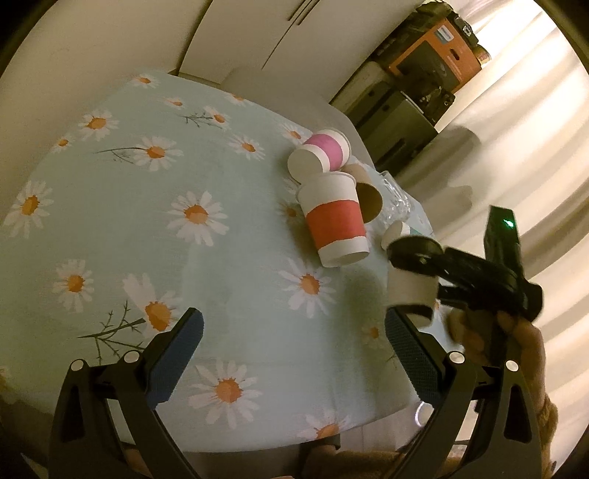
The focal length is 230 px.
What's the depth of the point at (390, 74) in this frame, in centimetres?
90.4 cm

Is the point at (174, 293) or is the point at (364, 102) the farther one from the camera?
the point at (364, 102)

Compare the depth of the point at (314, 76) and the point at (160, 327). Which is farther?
the point at (314, 76)

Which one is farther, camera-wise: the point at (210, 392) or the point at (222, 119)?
the point at (222, 119)

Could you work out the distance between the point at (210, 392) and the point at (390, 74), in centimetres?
142.6 cm

